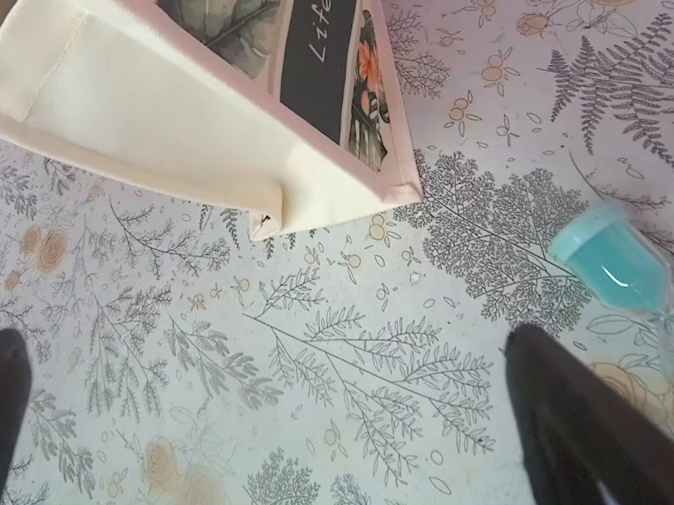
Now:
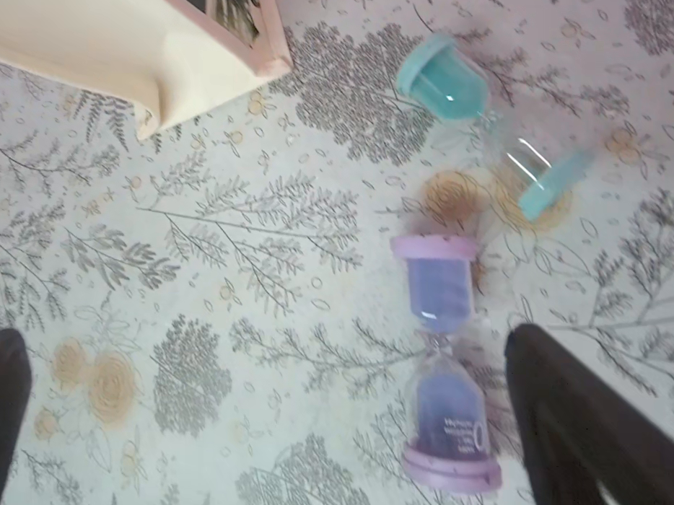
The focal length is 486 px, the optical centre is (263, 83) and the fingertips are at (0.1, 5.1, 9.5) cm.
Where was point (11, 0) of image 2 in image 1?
[161, 124]
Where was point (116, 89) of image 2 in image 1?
[240, 201]
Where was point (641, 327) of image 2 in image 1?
out of view
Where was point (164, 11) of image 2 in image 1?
[302, 142]
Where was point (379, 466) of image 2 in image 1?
out of view
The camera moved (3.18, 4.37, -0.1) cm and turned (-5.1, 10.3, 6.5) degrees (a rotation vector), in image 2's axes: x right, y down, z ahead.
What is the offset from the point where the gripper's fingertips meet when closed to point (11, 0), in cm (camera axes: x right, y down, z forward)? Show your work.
Same point in image 1: (161, 124)
Lens distortion: small, but non-square pixels can throw off triangulation
Estimated depth ≈ 24.7 cm
Right of the camera ≈ -12.8 cm
Down from the camera ≈ -3.9 cm
From the fingertips = (right, down, depth) - fingertips = (-12.8, -3.9, 24.7) - (0.1, 5.1, 9.5) = (-12.9, -9.0, 15.2) cm
Would closing now pinch that exact spot? no
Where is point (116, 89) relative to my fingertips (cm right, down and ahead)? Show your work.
Same point in image 1: (240, 201)
Lens distortion: small, but non-square pixels can throw off triangulation
Estimated depth ≈ 32.7 cm
Right of the camera = (x - centre x) · depth / focal length = (116 - 263) · 32.7 / 486 = -9.9 cm
Down from the camera = (y - centre y) · depth / focal length = (89 - 83) · 32.7 / 486 = 0.4 cm
From the fingertips = (right, down, depth) - fingertips = (-9.9, 0.4, 32.7) - (0.1, 5.1, 9.5) = (-10.0, -4.7, 23.2) cm
Would closing now pinch that exact spot? no
